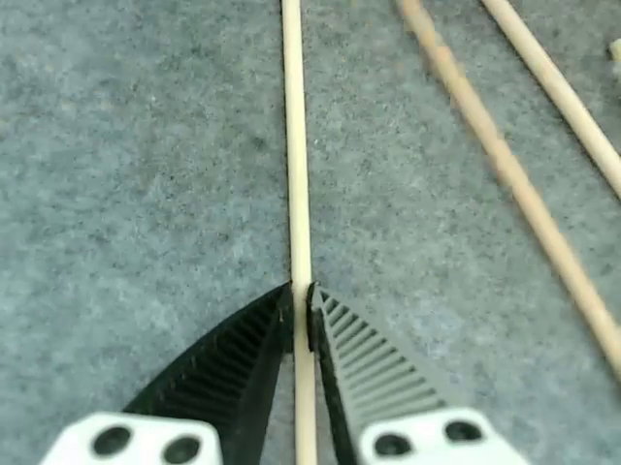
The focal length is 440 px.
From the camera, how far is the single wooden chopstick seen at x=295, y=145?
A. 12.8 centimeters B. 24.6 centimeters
A

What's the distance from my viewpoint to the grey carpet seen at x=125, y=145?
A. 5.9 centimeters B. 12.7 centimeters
B

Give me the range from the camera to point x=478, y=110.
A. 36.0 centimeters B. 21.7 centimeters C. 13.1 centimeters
C

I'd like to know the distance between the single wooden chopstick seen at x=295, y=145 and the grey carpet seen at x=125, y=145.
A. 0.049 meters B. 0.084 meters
A

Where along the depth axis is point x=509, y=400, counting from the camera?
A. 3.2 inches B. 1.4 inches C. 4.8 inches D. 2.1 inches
C

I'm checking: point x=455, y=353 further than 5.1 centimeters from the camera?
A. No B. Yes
B

